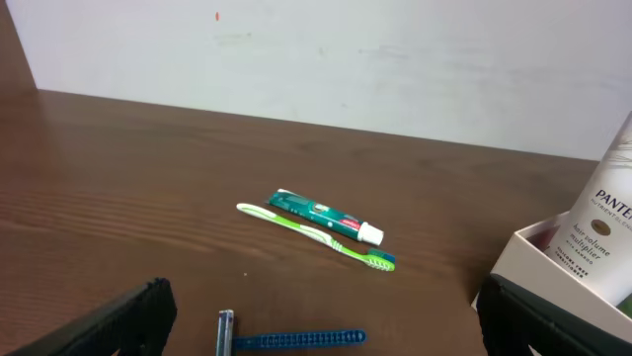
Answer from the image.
If the camera were pointing due south, would the green toothpaste tube seen at (339,222) be west or east of the white tube seen at (589,248)?
(a) east (b) west
(a) east
A point one quarter of the way from the white tube seen at (589,248) toward the green toothpaste tube seen at (339,222) lies on which side of the white tube seen at (589,248), left or right?
(a) left (b) right
(a) left
